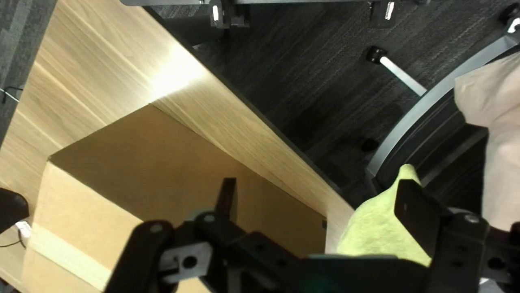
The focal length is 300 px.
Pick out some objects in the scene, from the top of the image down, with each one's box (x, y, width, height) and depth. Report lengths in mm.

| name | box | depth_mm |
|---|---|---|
| black plastic object | [209, 0, 41, 29] | 417 |
| black office chair | [366, 3, 154, 210] | 624 |
| black plastic object | [366, 46, 22, 18] | 1126 |
| brown cardboard box | [23, 105, 302, 187] | 504 |
| black plastic object | [0, 188, 29, 45] | 880 |

